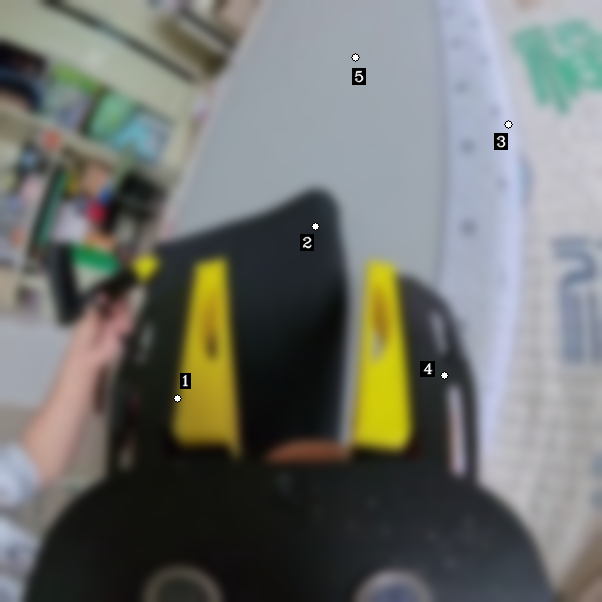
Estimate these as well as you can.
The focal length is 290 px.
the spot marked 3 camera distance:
15.6 cm
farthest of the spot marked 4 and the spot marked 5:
the spot marked 5
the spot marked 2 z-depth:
24.0 cm
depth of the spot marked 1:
6.9 cm
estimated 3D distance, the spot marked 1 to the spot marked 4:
7.2 cm
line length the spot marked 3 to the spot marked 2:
17.7 cm
